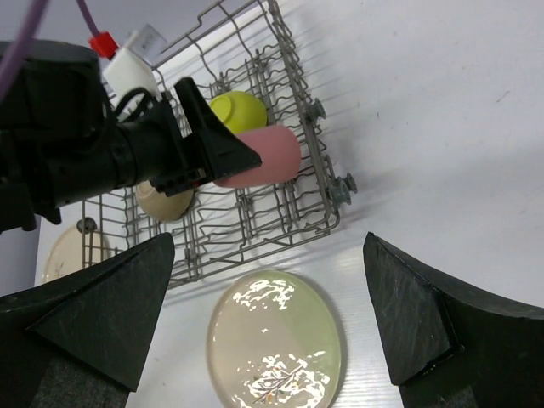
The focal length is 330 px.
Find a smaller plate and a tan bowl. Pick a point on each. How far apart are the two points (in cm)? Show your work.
Smaller plate: at (65, 261), depth ~ 72.4 cm
Tan bowl: at (163, 208), depth ~ 56.7 cm
Offset across the image ~ 29.7 cm
Depth offset = 72.4 - 56.7 = 15.7 cm
Total distance = sqrt(offset across the image**2 + depth offset**2) = sqrt(29.7**2 + 15.7**2) = 33.6 cm
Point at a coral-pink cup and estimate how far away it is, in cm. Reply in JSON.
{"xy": [276, 144], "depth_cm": 40.7}
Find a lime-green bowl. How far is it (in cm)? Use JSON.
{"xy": [239, 110], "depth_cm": 51.9}
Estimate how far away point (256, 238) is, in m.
0.52
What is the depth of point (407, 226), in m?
0.42
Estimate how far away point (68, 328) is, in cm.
7.8
